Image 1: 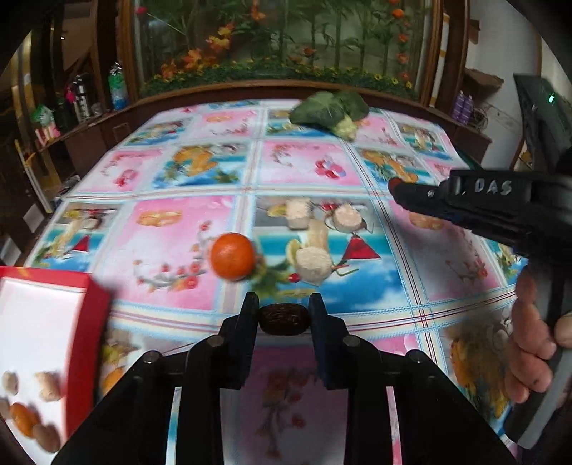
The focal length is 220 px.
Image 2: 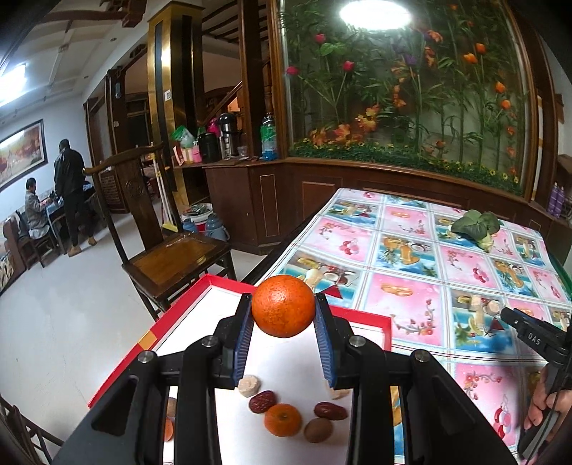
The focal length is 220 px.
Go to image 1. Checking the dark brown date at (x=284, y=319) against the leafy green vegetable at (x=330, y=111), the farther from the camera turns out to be the leafy green vegetable.
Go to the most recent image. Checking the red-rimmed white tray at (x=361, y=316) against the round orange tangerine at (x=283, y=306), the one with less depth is the round orange tangerine.
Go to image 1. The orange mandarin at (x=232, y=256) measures 3.3 cm across.
